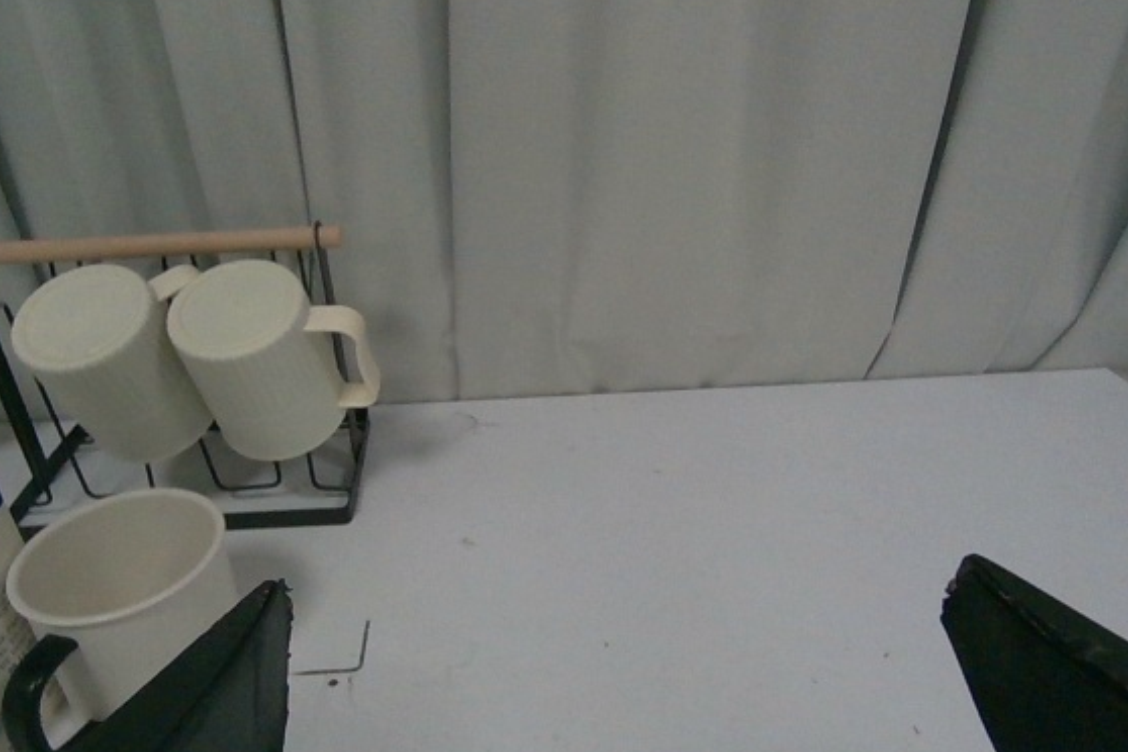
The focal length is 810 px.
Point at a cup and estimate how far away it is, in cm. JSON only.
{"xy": [89, 338], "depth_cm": 42.3}
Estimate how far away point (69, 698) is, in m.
0.368
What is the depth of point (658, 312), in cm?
61.2
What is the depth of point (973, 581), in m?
0.094
